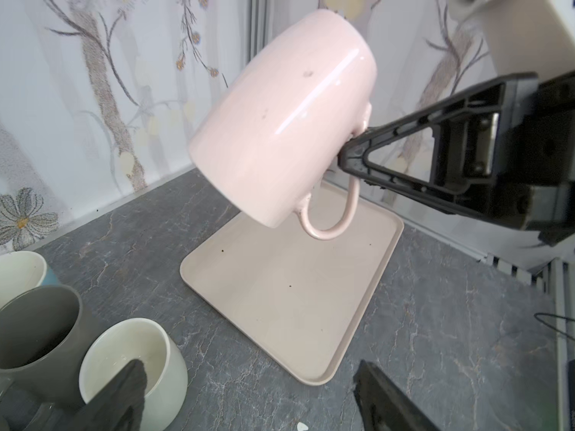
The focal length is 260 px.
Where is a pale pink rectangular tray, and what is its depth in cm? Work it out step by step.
Location: (291, 286)
Edges: (215, 232), (366, 307)
Size in the image = √((366 − 215)² + (307 − 232)²) = 169 px
Actual size ≈ 27.4 cm
Depth = focal length × actual size / size in the image = 260 × 27.4 / 169 = 42.2 cm
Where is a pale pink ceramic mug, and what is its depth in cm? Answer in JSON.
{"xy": [268, 140], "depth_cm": 13.3}
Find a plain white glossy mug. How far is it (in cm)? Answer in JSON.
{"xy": [136, 338], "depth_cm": 27.6}
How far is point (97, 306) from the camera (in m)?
0.373
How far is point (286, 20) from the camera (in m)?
0.593
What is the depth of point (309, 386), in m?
0.315
